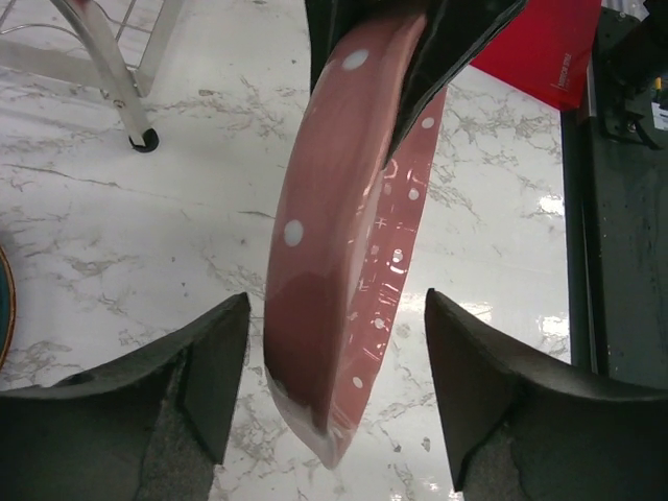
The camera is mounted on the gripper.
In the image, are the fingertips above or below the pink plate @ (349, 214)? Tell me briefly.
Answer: In the image, the fingertips are below the pink plate @ (349, 214).
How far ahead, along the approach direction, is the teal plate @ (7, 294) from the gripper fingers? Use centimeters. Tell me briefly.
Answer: Estimated 7.2 centimeters.
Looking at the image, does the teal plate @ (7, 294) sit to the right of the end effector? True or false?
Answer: False.
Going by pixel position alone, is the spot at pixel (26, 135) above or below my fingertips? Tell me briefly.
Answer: In the image, the spot at pixel (26, 135) is above the fingertips.
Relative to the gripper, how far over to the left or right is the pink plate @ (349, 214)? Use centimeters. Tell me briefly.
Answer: Maybe 0.4 centimeters right.
